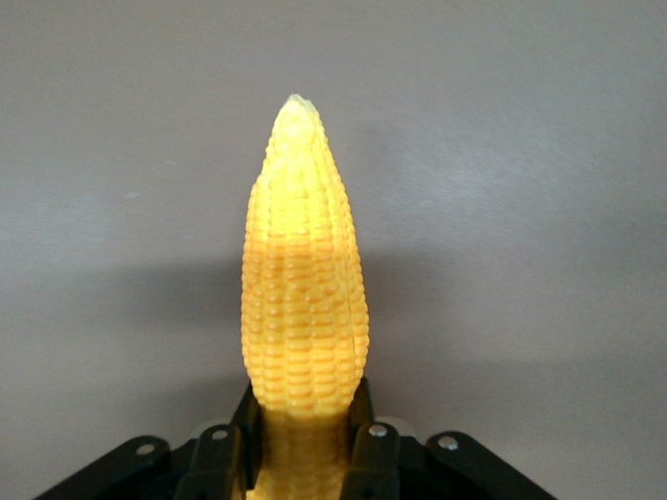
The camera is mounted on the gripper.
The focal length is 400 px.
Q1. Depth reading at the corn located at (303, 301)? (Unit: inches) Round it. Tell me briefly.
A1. From where the picture was taken, the corn located at (303, 301) is about 5 inches away.

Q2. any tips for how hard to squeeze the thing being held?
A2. Gently but firmly, avoid crushing it

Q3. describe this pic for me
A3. A yellow ear of corn stands upright between black gripper fingers in front of a plain grey surface.

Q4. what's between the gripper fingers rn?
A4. The lower end of a yellow ear of corn is between the black gripper fingers.

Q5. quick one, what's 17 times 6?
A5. 102

